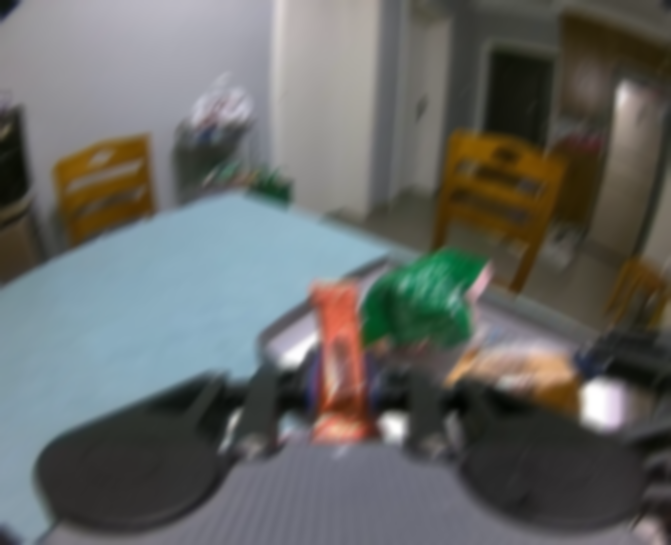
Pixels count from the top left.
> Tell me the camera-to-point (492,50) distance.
270 cm
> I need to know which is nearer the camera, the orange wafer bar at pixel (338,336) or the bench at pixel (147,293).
The orange wafer bar
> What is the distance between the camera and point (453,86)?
276 cm
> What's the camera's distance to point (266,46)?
135 cm
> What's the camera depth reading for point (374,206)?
268 cm
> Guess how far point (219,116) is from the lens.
115 cm
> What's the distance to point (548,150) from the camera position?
272 cm
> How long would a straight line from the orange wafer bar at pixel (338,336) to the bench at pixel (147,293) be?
32 cm
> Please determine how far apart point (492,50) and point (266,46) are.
304 cm
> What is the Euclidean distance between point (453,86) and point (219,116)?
275 cm
